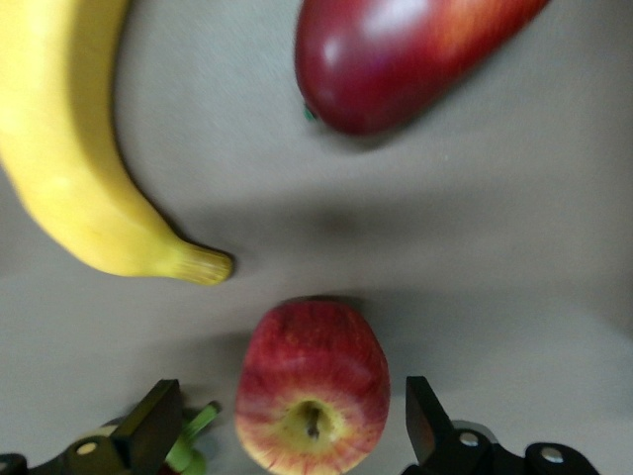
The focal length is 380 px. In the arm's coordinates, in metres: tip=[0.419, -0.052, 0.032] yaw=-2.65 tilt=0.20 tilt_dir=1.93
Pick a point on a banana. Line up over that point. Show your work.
Banana: pixel (62, 163)
Spot straight below the gripper: (295, 386)
Error right in the picture ~ -0.089 m
Error up in the picture ~ 0.096 m
Picture right, in the arm's axes = (cos(yaw), sin(yaw)) = (cos(-2.65), sin(-2.65)) = (-0.882, -0.472)
Picture up, in the arm's axes = (-sin(yaw), cos(yaw)) = (0.472, -0.882)
Move = error right * picture right + error up * picture up = -0.089 * (-0.882, -0.472) + 0.096 * (0.472, -0.882) = (0.124, -0.043) m
Goal = tip + move = (0.419, -0.052) + (0.124, -0.043) = (0.543, -0.095) m
Length of the move = sqrt(0.124**2 + (-0.043)**2) = 0.131 m
Already lined up (within 0.02 m)? 0.131 >= 0.02, so no
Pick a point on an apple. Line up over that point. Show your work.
Apple: pixel (313, 398)
Spot straight below the gripper: (295, 386)
Error right in the picture ~ 0.007 m
Error up in the picture ~ 0.001 m
Picture right, in the arm's axes = (cos(yaw), sin(yaw)) = (cos(-2.65), sin(-2.65)) = (-0.882, -0.472)
Picture up, in the arm's axes = (-sin(yaw), cos(yaw)) = (0.472, -0.882)
Move = error right * picture right + error up * picture up = 0.007 * (-0.882, -0.472) + 0.001 * (0.472, -0.882) = (-0.006, -0.004) m
Goal = tip + move = (0.419, -0.052) + (-0.006, -0.004) = (0.413, -0.056) m
Length of the move = sqrt((-0.006)**2 + (-0.004)**2) = 0.007 m
Already lined up (within 0.02 m)? 0.007 < 0.02, so yes
